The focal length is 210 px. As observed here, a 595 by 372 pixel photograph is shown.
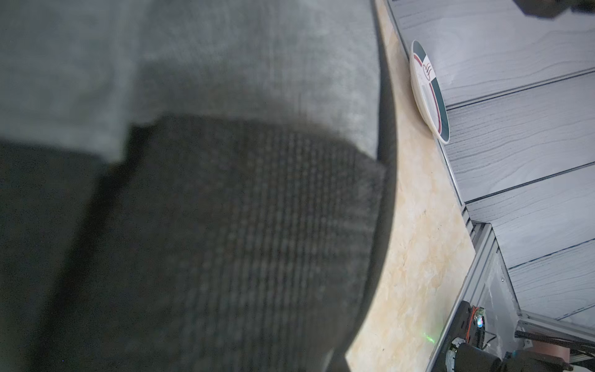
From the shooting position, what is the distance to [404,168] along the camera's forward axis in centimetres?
33.6

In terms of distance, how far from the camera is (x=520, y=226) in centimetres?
45.6

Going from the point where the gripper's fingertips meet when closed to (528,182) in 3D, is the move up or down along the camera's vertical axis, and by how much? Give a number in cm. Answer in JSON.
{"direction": "up", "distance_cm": 7.1}

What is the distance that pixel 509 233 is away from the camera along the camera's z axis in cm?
48.0

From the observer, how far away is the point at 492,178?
17.31 inches

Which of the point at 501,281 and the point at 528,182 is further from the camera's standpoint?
the point at 501,281

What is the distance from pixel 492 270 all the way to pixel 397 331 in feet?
1.176

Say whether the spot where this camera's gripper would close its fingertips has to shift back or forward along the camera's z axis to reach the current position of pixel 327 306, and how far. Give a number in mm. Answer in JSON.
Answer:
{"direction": "back", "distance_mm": 38}

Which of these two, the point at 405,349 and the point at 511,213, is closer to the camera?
the point at 405,349

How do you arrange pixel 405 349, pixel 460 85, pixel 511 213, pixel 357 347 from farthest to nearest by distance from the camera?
pixel 511 213
pixel 460 85
pixel 405 349
pixel 357 347

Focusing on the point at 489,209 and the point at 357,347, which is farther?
the point at 489,209

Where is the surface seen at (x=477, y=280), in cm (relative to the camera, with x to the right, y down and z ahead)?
(37.7, 17.5, 44.6)

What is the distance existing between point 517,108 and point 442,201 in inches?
7.40

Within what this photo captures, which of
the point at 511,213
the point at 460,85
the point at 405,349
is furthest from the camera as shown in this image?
the point at 511,213

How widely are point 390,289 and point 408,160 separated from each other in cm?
19.2

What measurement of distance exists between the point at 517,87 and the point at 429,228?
26.3cm

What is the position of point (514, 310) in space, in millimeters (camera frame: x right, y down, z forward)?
(574, 295, 557)

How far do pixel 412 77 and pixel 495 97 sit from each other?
161 millimetres

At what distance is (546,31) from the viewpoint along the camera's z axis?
0.297m

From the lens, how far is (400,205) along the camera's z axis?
0.325m

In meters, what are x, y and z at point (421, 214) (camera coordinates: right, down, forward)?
(0.204, 0.034, 0.355)

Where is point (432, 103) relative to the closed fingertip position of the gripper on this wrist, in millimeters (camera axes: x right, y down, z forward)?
(234, -201, 278)

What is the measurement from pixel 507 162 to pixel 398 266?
318mm

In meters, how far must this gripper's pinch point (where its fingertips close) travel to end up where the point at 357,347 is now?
0.223

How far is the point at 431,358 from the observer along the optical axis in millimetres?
343

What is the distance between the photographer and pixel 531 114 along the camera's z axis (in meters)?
0.352

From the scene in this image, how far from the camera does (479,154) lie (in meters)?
0.429
